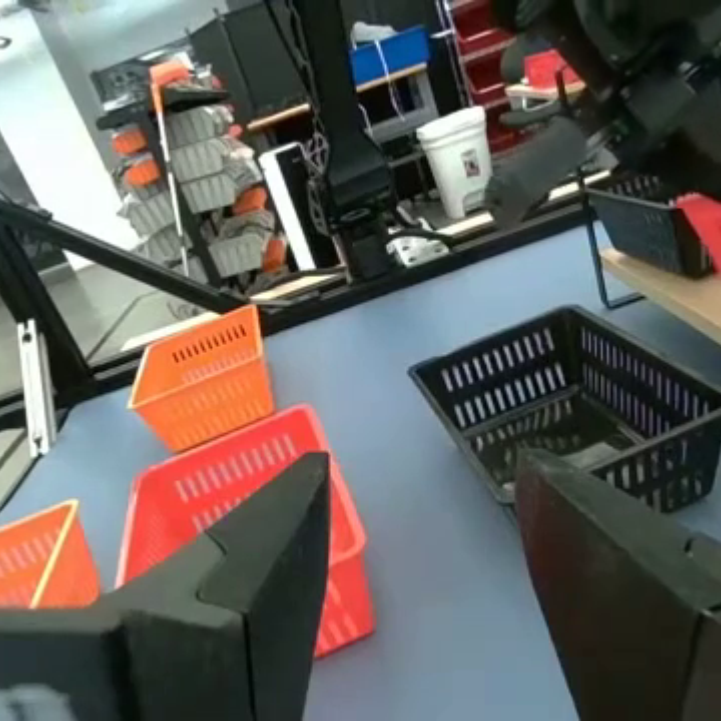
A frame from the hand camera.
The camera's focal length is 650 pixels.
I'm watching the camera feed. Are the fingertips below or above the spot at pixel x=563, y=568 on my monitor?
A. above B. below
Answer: A. above
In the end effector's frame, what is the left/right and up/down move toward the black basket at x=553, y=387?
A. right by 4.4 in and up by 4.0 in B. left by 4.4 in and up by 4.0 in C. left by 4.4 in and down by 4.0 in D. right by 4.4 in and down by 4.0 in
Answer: D. right by 4.4 in and down by 4.0 in
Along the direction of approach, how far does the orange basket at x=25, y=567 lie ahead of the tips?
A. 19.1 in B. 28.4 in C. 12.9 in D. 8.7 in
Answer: D. 8.7 in
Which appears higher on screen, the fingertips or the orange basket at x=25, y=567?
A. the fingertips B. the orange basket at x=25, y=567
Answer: A. the fingertips
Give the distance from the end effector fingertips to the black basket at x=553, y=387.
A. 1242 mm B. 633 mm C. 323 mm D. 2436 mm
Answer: C. 323 mm
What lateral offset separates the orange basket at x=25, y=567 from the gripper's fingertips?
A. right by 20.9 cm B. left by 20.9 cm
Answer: B. left by 20.9 cm
